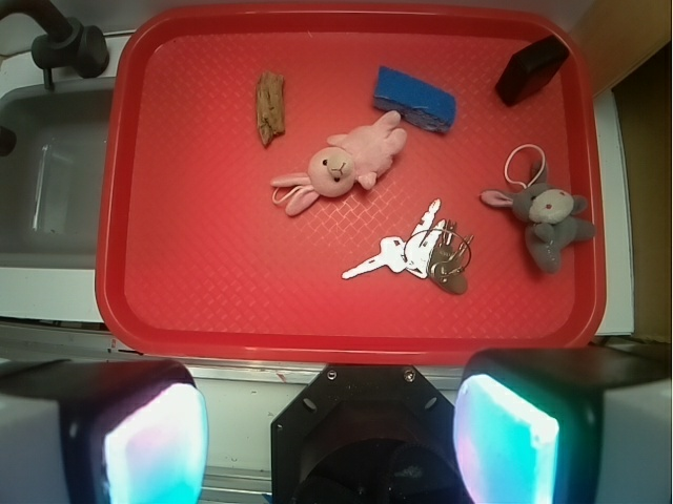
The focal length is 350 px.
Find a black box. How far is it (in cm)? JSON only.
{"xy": [531, 70], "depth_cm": 24.6}
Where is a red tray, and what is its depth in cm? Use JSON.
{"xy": [159, 314], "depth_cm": 28.1}
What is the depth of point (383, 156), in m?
0.262
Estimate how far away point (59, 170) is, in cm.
31.2
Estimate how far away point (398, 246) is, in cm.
27.8
